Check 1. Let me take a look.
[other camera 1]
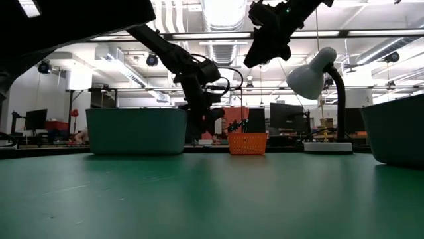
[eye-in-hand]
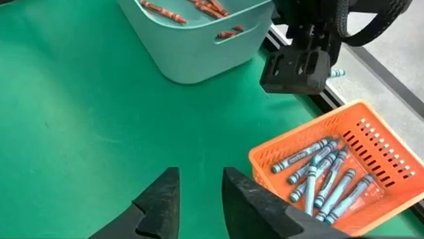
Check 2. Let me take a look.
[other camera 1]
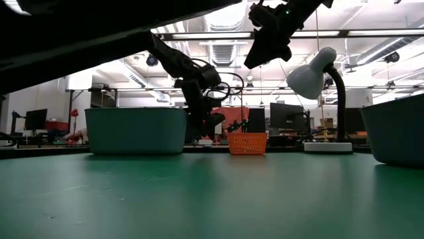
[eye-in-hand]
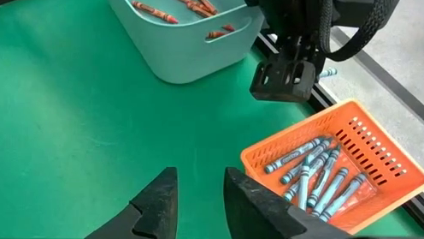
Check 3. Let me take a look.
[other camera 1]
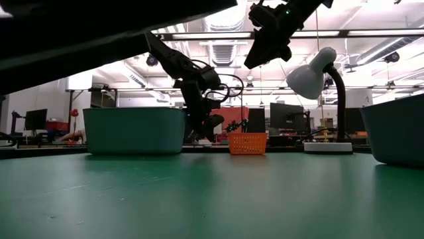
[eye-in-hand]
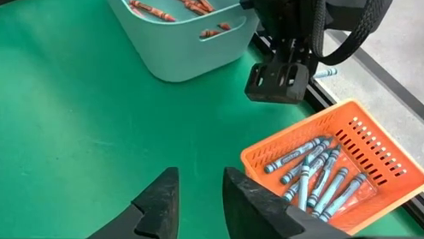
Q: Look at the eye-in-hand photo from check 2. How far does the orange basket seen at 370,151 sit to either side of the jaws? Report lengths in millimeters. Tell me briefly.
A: 201 mm to the right, more or less.
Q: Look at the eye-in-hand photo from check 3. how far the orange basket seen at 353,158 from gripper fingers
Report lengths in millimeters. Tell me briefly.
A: Distance is 293 mm.
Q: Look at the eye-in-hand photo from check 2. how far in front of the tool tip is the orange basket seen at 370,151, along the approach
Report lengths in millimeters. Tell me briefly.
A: The orange basket seen at 370,151: 185 mm.
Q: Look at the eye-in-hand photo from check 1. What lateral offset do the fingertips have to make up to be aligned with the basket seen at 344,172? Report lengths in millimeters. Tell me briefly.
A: Estimate: 182 mm to the right.
